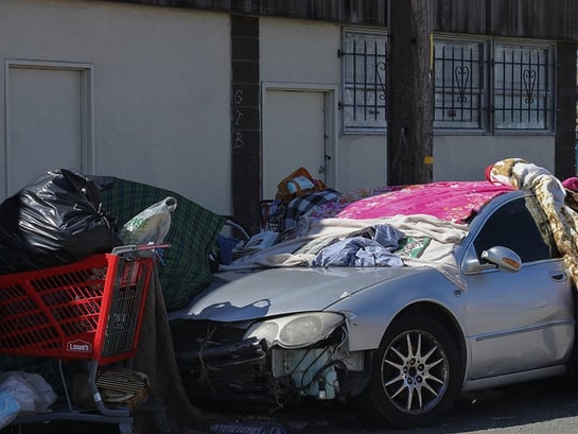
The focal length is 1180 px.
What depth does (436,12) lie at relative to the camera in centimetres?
1438

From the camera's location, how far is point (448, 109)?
15.0 metres

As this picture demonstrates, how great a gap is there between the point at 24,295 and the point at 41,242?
329mm

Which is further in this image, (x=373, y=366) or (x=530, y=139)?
(x=530, y=139)

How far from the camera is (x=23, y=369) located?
7375 mm

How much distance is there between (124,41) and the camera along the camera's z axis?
1199 centimetres

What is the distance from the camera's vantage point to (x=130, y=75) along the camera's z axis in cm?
1205

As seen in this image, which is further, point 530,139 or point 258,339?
point 530,139

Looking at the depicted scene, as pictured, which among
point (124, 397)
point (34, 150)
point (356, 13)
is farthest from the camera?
point (356, 13)

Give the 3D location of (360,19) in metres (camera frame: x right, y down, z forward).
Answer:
(0.83, -2.29, 13.67)

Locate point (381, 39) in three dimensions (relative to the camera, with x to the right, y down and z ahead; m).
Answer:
(1.12, -2.15, 14.29)

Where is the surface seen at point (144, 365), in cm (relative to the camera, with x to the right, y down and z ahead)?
(-86, 88, 705)

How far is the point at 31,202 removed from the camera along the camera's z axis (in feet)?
23.9

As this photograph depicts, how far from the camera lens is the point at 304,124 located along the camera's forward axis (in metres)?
13.6

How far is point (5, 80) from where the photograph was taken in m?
11.1

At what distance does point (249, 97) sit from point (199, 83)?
2.09ft

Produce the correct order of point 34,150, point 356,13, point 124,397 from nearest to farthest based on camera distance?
point 124,397 < point 34,150 < point 356,13

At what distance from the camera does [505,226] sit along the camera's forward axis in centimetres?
820

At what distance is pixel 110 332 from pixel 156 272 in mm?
503

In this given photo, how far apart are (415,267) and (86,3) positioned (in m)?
5.53

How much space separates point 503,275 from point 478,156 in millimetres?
7639

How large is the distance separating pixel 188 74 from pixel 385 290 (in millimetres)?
5911

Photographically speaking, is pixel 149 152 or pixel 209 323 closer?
pixel 209 323
